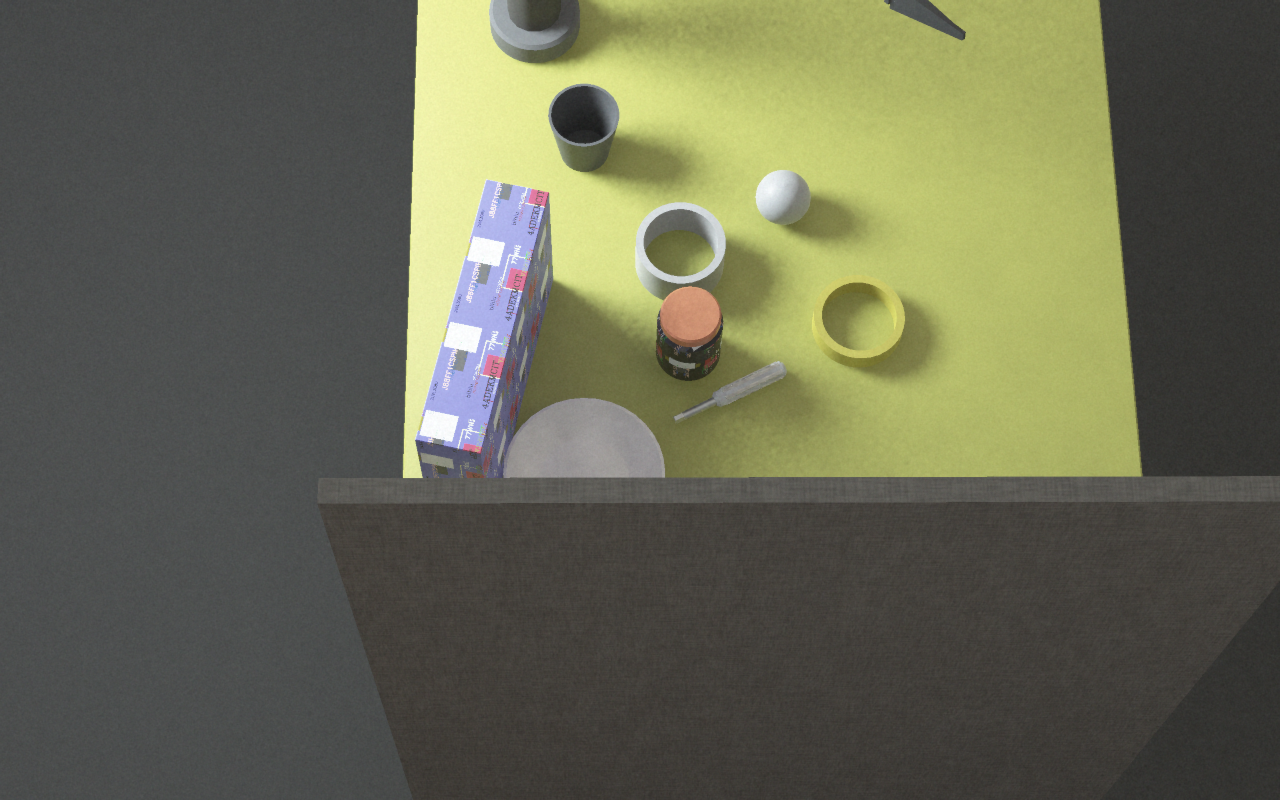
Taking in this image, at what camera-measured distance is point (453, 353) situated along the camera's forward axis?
2.274 meters

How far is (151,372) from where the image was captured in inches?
137.41

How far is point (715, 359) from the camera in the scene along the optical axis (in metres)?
2.457

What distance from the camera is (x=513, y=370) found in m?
2.349

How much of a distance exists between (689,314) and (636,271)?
0.144 metres

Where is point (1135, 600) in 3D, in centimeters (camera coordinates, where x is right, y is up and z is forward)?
(41.1, -16.6, 203.2)

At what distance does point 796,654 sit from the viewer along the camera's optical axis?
2.172 m

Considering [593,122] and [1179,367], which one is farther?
[1179,367]

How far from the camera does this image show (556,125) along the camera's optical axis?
2.535m

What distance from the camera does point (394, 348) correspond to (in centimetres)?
350.9

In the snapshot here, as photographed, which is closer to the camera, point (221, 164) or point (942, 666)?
point (942, 666)

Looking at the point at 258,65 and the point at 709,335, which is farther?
the point at 258,65

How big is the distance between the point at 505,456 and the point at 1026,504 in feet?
2.442

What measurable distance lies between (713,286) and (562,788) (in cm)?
57.3

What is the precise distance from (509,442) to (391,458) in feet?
3.394

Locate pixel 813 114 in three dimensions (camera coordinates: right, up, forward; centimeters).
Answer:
(18.4, 30.3, 259.7)

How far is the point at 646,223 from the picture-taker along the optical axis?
249.2 centimetres
